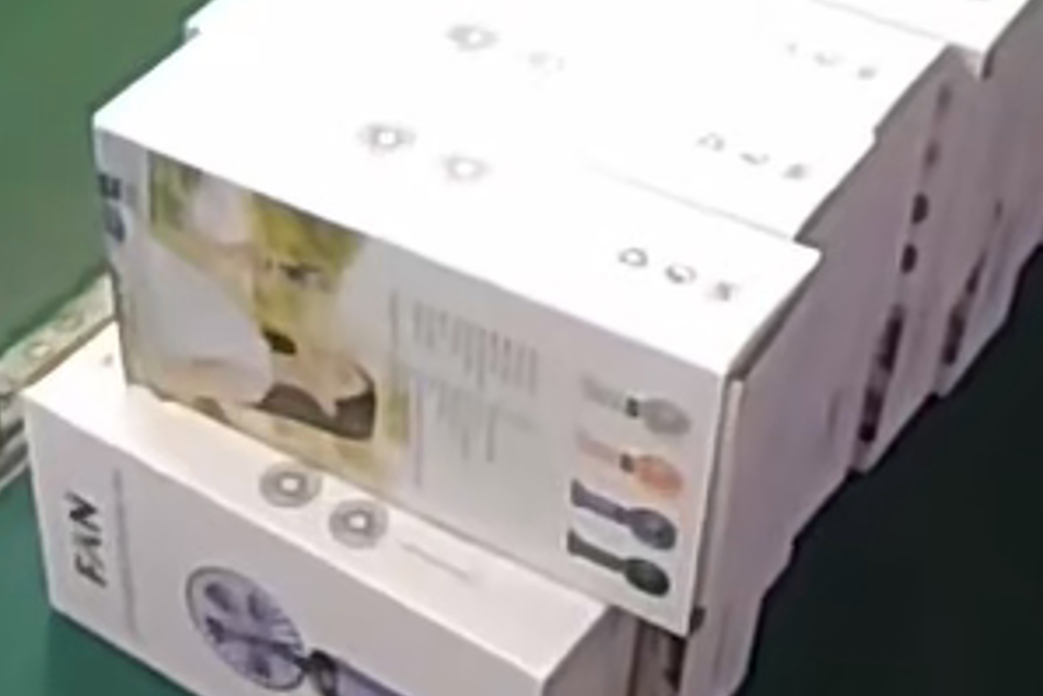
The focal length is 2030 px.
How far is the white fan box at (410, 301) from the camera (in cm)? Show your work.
Edge pixels: (97, 166), (727, 428)
True size ≈ 18.6 cm
Size in pixels = √((727 - 97)² + (428 - 166)²) = 682 px
Distance from the camera = focal length · true size / size in pixels = 2030 · 18.6 / 682 = 55.4 cm
